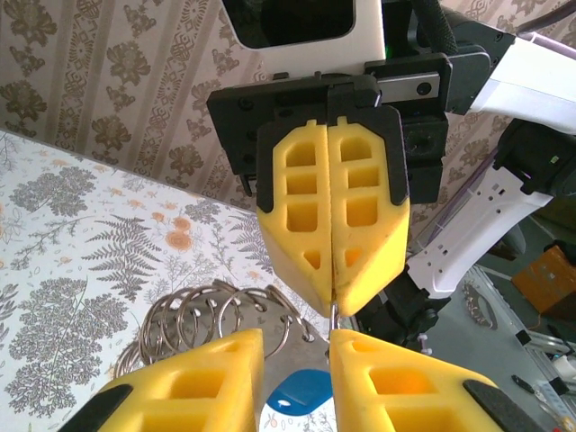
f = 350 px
(1) Could you check which is nearer to the camera, point (x=165, y=134) or point (x=338, y=103)?
Solution: point (x=338, y=103)
(2) I'm trying to figure out if point (x=537, y=286) or point (x=17, y=364) is closer to the camera. Which?
Solution: point (x=17, y=364)
(3) Depth comparison between point (x=376, y=379) and point (x=430, y=103): which is farther?
Solution: point (x=430, y=103)
(4) what depth is point (x=187, y=193) at
Solution: 656 mm
